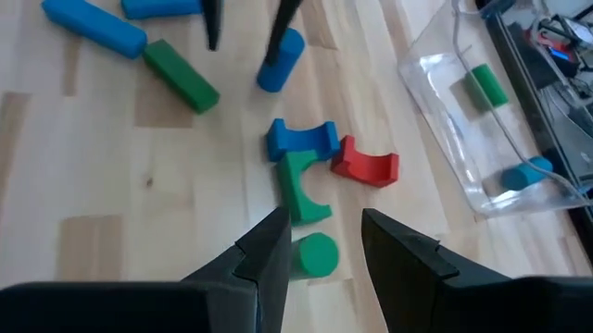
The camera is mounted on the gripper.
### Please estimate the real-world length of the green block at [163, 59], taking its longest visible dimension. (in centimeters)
around 7.8 centimeters

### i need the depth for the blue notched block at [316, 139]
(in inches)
About 11.5 inches from the camera.

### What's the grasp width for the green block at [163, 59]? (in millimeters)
About 26 millimeters.

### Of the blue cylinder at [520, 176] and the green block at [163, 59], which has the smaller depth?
The green block is closest.

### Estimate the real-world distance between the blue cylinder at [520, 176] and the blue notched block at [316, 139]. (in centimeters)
Looks like 26.8 centimeters.

